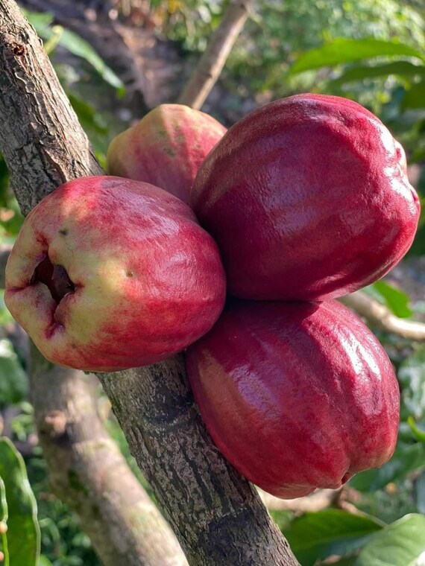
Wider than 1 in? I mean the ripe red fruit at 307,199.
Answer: yes
